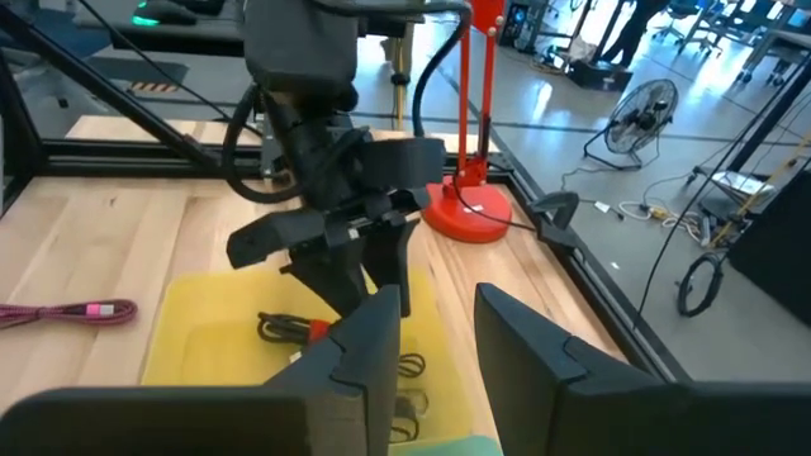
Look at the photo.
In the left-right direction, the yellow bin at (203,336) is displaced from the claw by 21.4cm to the left.
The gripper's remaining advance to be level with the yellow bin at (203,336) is 25.6cm.
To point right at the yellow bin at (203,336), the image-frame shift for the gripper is down.
